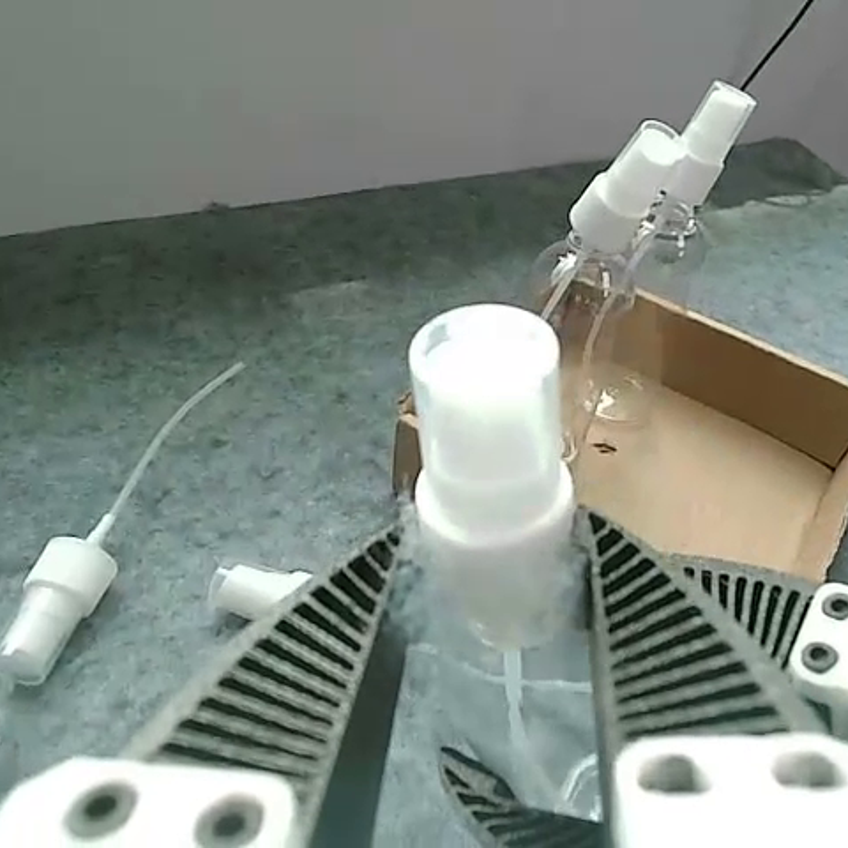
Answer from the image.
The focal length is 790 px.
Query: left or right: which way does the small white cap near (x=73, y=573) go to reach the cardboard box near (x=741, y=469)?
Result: Right
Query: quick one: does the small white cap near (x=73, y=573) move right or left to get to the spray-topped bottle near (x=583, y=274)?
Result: Right
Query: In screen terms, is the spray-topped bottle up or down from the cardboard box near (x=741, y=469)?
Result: Up
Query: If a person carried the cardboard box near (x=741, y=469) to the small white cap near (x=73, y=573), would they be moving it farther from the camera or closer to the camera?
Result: Closer
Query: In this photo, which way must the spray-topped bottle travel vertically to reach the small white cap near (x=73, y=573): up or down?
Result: Down
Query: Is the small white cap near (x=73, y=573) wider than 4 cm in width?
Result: No
